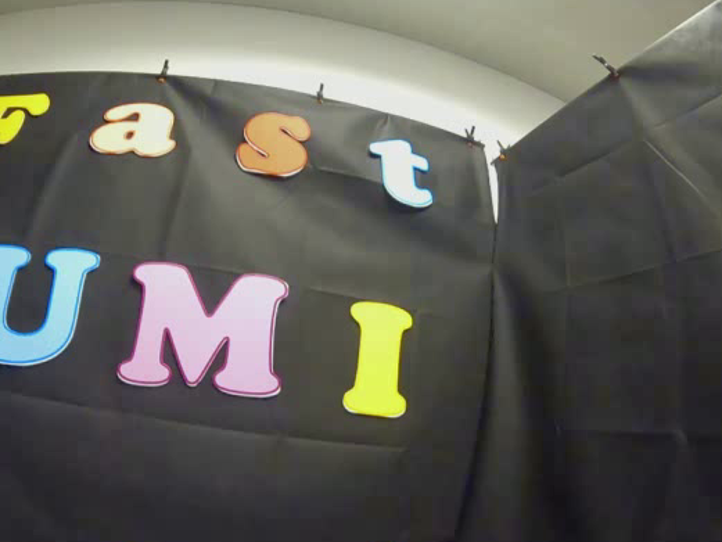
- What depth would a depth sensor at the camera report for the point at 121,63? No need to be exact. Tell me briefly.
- Depth: 1.15 meters.
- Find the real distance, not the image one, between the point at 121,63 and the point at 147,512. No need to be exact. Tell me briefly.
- Roughly 1.49 meters.
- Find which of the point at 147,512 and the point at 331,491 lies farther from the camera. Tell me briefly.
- the point at 331,491
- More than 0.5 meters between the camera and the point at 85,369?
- yes
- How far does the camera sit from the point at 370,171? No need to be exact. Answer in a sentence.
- I'd say 1.25 meters.
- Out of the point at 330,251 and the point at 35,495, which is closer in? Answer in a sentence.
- The point at 35,495 is in front.
